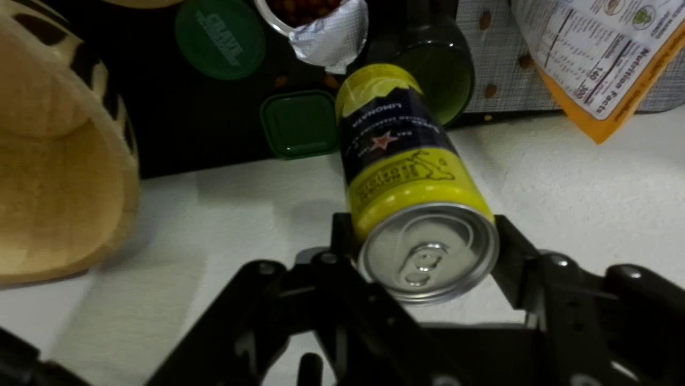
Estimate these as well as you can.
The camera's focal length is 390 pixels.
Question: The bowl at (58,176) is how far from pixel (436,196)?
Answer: approx. 45.3 centimeters

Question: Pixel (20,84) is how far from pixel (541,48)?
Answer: approx. 51.0 centimeters

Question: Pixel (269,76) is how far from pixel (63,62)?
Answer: approx. 20.4 centimeters

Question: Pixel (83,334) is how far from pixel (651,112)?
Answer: approx. 68.4 centimeters

